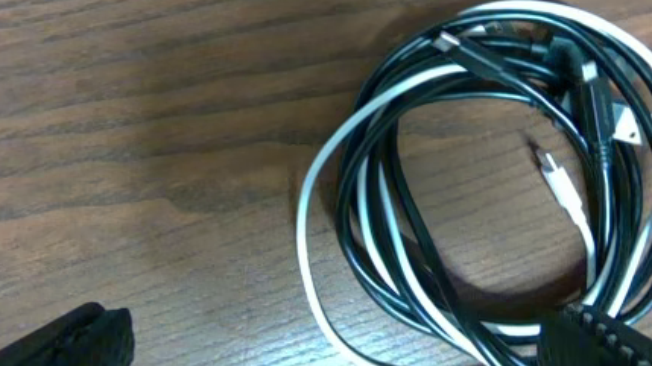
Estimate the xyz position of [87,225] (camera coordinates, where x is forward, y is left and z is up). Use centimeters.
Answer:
(17.4, 8.3, -1.5)

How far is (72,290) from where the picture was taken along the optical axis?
17.2 centimetres

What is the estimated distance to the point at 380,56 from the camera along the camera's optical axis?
0.182m

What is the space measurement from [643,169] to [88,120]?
0.206 metres

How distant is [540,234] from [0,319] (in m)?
0.192

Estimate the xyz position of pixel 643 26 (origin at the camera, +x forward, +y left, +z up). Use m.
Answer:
(0.188, -0.126, 0.062)

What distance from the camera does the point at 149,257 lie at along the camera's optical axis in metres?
0.174

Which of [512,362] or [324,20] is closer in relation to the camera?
[512,362]

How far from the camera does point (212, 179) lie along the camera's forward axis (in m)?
0.176

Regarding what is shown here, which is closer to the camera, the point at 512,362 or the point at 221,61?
the point at 512,362

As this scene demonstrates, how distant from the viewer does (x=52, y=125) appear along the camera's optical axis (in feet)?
0.572

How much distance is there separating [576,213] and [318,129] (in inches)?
3.93

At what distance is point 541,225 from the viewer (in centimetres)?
18.2

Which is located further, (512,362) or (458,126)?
(458,126)

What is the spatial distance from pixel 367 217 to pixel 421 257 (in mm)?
27

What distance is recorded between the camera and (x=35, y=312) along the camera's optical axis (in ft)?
0.562

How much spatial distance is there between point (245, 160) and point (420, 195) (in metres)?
0.064

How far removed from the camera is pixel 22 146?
0.569 feet

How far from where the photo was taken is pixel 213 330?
0.174 meters

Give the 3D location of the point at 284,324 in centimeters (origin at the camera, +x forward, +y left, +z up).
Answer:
(17.6, 1.4, -4.9)

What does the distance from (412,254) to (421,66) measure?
0.066 meters
